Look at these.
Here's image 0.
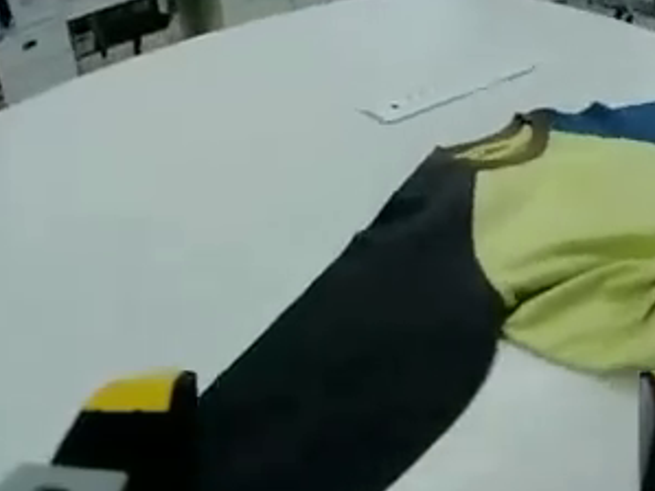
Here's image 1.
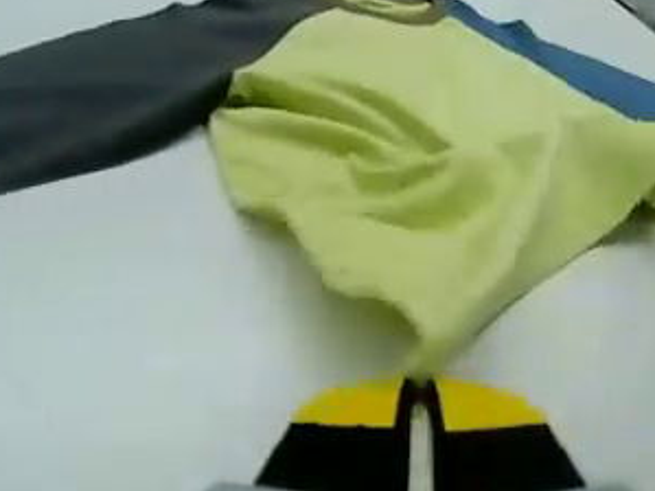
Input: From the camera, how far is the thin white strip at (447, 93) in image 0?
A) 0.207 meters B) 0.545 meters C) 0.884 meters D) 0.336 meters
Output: B) 0.545 meters
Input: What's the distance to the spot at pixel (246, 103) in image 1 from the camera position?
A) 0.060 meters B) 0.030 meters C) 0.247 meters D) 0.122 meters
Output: C) 0.247 meters
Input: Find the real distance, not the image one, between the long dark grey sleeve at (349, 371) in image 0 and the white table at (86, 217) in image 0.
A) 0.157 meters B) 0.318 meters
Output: B) 0.318 meters
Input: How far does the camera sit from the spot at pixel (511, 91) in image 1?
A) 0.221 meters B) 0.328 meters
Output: B) 0.328 meters
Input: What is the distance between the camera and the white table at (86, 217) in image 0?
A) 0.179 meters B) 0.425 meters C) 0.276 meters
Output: B) 0.425 meters
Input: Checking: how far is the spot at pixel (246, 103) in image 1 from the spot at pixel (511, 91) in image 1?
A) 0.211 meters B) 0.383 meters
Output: A) 0.211 meters
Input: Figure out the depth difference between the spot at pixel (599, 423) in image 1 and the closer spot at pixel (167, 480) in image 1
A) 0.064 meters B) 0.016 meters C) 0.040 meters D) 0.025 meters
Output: C) 0.040 meters
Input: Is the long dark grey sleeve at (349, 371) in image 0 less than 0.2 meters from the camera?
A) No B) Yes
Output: A) No
